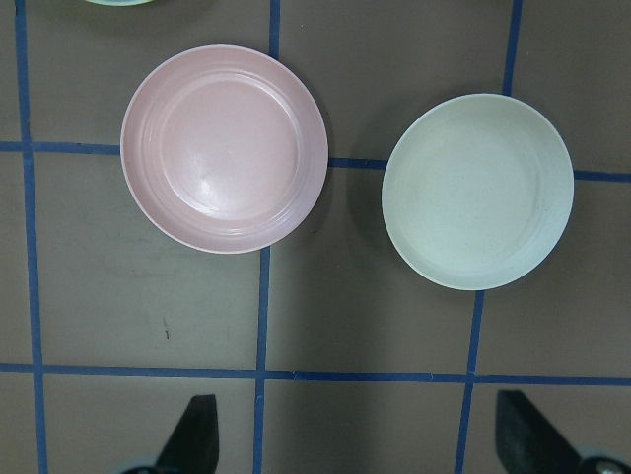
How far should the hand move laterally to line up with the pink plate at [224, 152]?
left by 11.0 centimetres
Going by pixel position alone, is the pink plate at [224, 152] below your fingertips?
no
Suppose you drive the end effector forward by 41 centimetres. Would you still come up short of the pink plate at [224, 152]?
no
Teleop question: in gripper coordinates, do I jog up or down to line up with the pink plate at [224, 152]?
up
